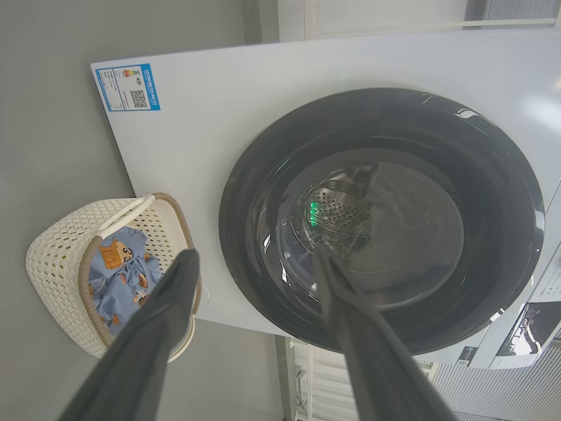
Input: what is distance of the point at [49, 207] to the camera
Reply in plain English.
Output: In camera coordinates, the point at [49, 207] has a depth of 39.3cm.
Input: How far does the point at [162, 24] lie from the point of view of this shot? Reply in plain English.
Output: Looking through the camera, the point at [162, 24] is about 58.1cm away.
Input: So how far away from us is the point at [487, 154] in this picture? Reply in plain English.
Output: In camera coordinates, the point at [487, 154] has a depth of 34.4cm.
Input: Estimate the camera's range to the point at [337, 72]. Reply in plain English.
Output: The z-distance from the camera to the point at [337, 72] is 35.2cm.
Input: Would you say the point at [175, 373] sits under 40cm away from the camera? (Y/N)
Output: N.
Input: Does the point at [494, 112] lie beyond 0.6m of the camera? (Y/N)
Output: N.
